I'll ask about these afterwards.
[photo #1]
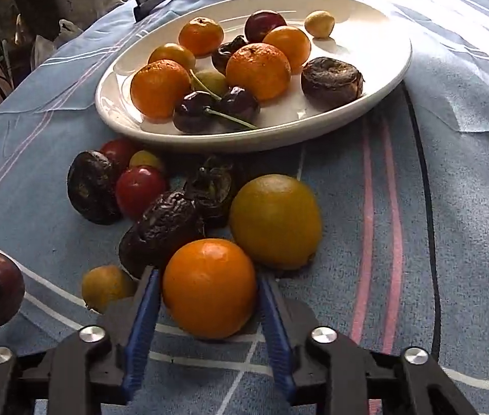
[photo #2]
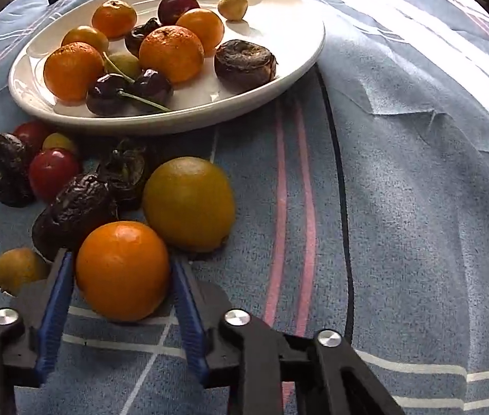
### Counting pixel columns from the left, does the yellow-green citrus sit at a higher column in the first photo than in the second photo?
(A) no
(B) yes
B

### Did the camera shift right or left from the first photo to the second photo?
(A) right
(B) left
A

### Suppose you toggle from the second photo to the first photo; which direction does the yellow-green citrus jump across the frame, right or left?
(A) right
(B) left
A

